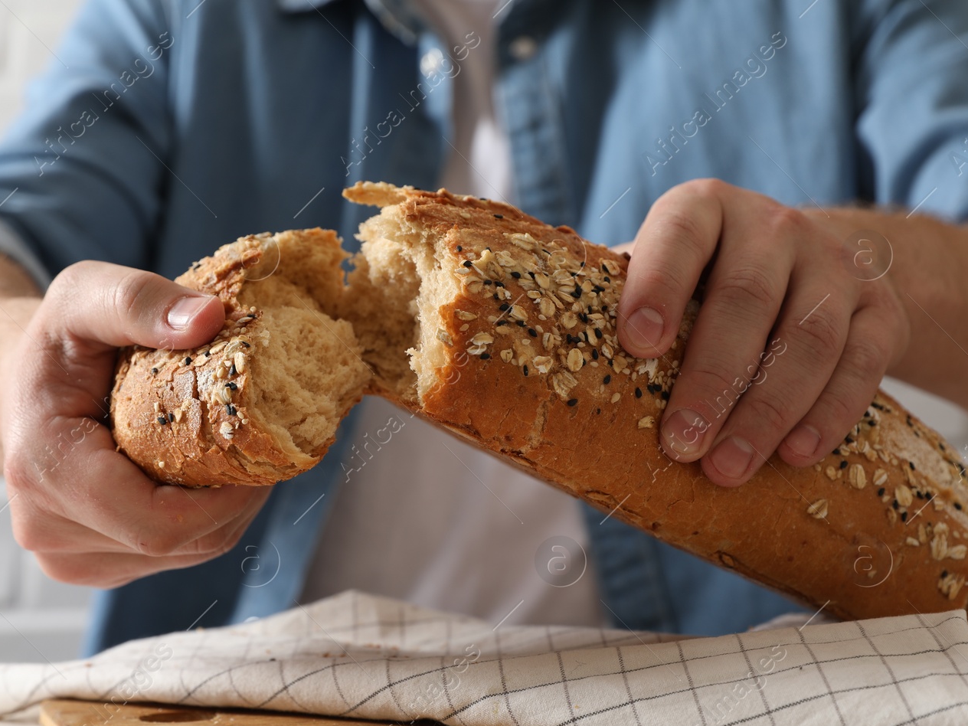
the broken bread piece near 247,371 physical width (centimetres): 9
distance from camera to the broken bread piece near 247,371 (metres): 0.36
